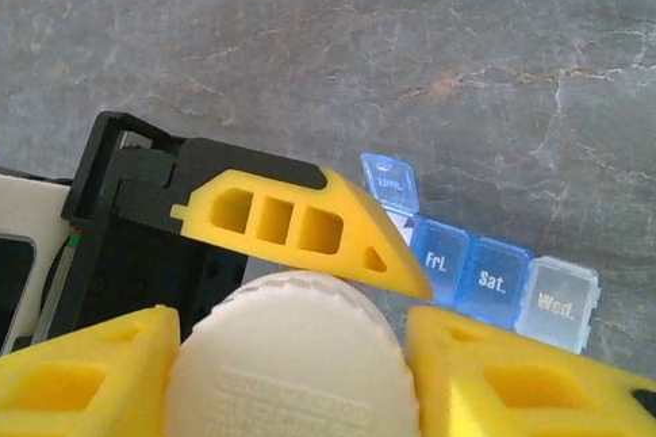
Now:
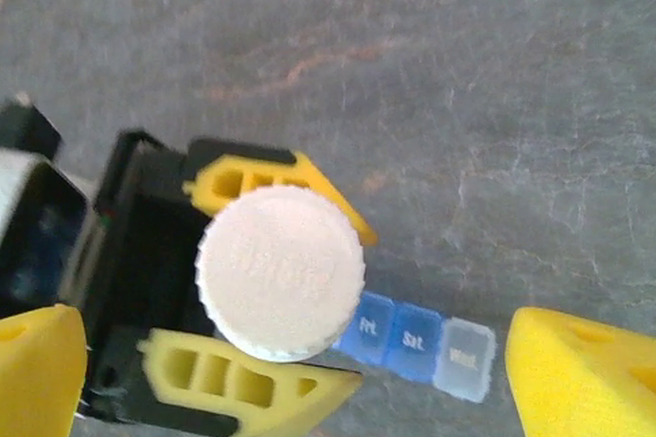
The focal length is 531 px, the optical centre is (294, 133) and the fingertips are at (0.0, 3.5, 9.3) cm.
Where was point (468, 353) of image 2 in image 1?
[562, 300]
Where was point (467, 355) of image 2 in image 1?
[560, 302]
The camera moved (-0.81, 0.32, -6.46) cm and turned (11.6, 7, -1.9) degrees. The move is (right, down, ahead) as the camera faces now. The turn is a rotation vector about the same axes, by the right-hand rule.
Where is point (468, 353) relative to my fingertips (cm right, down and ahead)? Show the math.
In image 1: (562, 300)
Lens distortion: small
With the camera's turn undone = (562, 300) rotated by (-11.6, -7, 1.9) degrees = (497, 423)
Disparity in y = 423 - 353 = 70 px
Pixels from centre = 423 - 133 = 290 px
Depth = (focal length * move down - pixels from centre * move ahead) / disparity = (531 * 0.32 - 290 * (-6.46)) / 70 = (169.92 - (-1873.4)) / 70 = 2043.32 / 70 = 29.2 cm
Right of the camera ~ 9.6 cm
Down from the camera ~ 12.2 cm
From the fingertips = (right, down, depth) - fingertips = (9.6, 12.2, 29.2) - (0.0, 3.5, 9.3) = (9.6, 8.7, 19.9) cm
Between the fingers? no
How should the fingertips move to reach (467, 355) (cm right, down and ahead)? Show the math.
In image 1: (560, 302)
Lens distortion: small
With the camera's turn undone = (560, 302) rotated by (-11.6, -7, 1.9) degrees = (495, 426)
Disparity in y = 426 - 355 = 71 px
Pixels from centre = 426 - 133 = 293 px
Depth = (focal length * move down - pixels from centre * move ahead) / disparity = (531 * 0.32 - 293 * (-6.46)) / 71 = (169.92 - (-1892.78)) / 71 = 2062.7 / 71 = 29.1 cm
Right of the camera = (x - centre x) * depth / focal length = (467 - 294) * 29.1 / 531 = 9.5 cm
Down from the camera = (y - centre y) * depth / focal length = (355 - 133) * 29.1 / 531 = 12.2 cm
From the fingertips = (right, down, depth) - fingertips = (9.5, 12.2, 29.1) - (0.0, 3.5, 9.3) = (9.5, 8.7, 19.8) cm
Between the fingers? no
